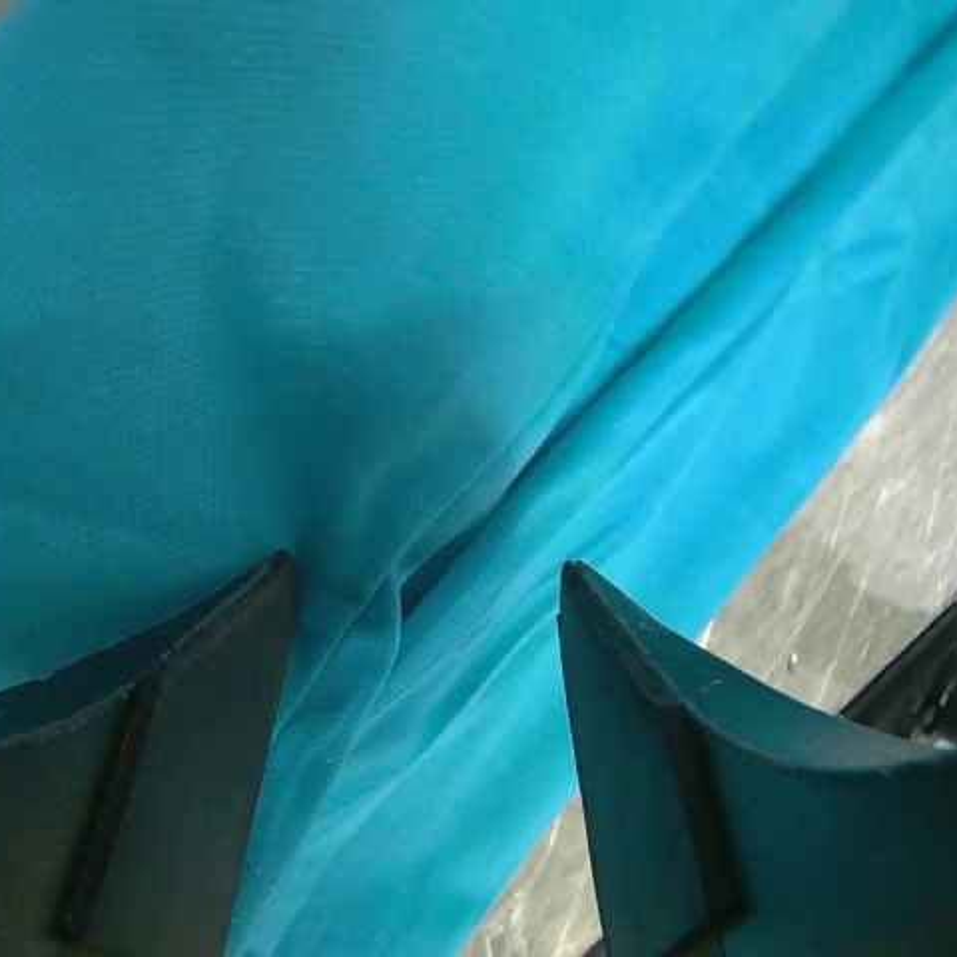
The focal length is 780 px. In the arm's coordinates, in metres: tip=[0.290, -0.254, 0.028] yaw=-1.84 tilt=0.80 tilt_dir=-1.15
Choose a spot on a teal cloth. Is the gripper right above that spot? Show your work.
Teal cloth: at (443, 300)
Going straight down, the gripper lands at: (392, 556)
Error right in the image ≈ 0.013 m
Error up in the image ≈ 0.049 m
Image right, in the arm's axes = (cos(yaw), sin(yaw)) = (cos(-1.84), sin(-1.84)) = (-0.266, -0.964)
Image up, in the arm's axes = (-sin(yaw), cos(yaw)) = (0.964, -0.266)
Move = error right × image right + error up × image up = 0.013 × (-0.266, -0.964) + 0.049 × (0.964, -0.266) = (0.044, -0.026) m
New position = tip + move = (0.290, -0.254) + (0.044, -0.026) = (0.334, -0.280) m
Length of the move = √(0.044² + (-0.026)²) = 0.051 m
Lined up (within 0.02 m)? 0.051 ≥ 0.02, so no
